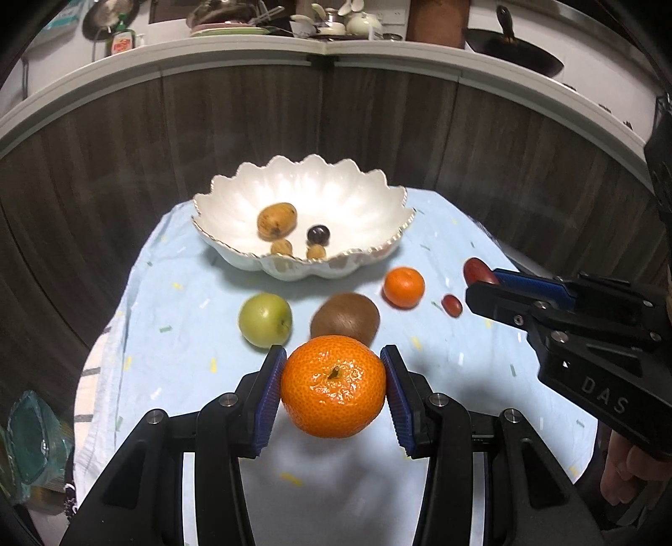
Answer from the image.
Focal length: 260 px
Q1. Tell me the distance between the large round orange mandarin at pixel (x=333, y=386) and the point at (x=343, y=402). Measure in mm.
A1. 7 mm.

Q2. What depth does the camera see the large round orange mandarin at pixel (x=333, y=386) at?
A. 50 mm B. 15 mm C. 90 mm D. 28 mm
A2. C. 90 mm

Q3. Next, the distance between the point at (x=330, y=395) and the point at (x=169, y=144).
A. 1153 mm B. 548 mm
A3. B. 548 mm

